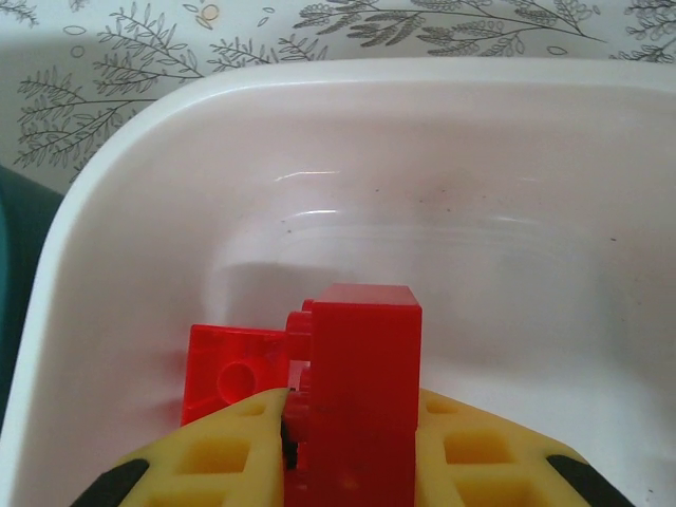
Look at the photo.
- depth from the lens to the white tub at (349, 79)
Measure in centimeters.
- 8.7 cm
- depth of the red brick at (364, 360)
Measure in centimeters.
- 6.9 cm
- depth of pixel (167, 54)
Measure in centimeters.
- 17.3 cm
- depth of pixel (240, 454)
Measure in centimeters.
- 6.9 cm
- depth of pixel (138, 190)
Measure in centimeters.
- 9.9 cm
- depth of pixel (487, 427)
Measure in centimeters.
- 7.1 cm
